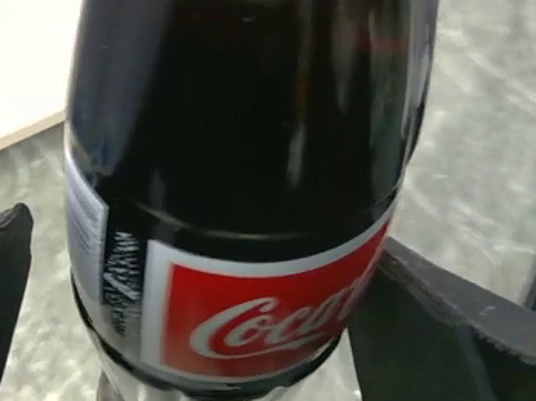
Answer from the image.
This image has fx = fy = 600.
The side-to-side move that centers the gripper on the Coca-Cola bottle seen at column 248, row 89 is 1.1 centimeters to the right.
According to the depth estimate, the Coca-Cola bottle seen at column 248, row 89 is 7.4 centimeters from the camera.
